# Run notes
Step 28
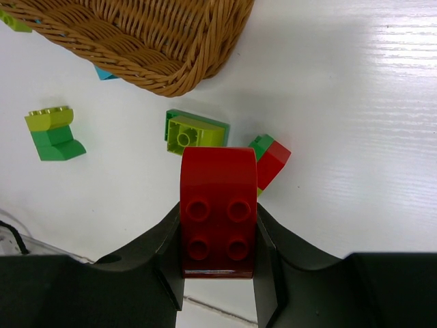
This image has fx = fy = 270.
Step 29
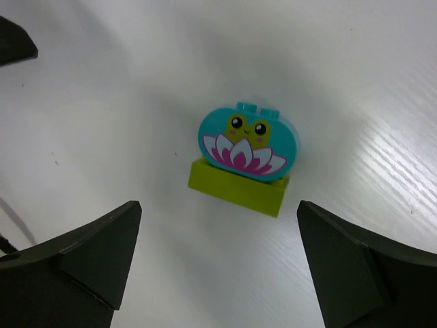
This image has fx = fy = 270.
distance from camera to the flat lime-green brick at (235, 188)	17.3 cm
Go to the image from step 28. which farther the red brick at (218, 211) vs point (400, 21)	point (400, 21)
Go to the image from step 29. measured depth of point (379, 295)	7.3 cm
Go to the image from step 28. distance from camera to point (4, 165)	43.7 cm
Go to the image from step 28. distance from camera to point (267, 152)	21.5 cm
